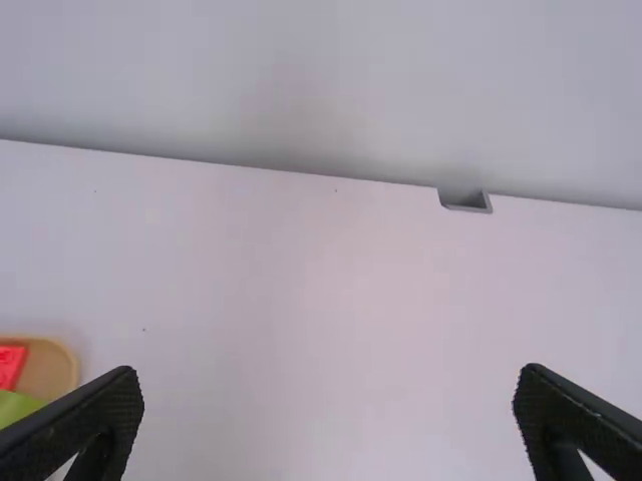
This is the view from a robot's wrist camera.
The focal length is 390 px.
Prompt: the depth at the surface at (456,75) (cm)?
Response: 36.7 cm.

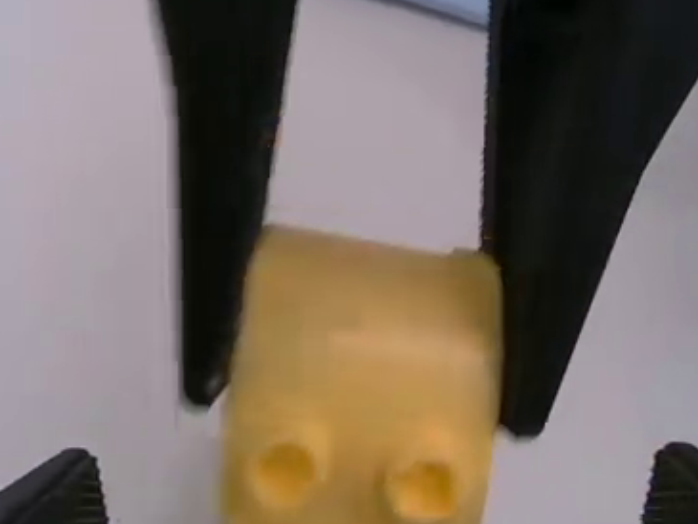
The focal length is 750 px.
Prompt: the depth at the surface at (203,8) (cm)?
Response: 7.0 cm.

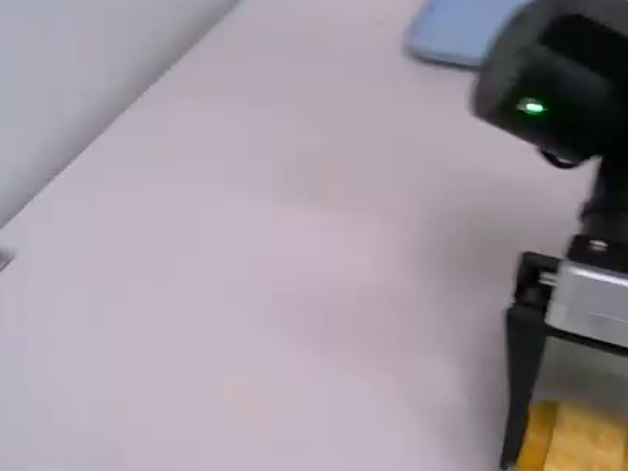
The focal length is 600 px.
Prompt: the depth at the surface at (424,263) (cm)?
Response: 39.2 cm.

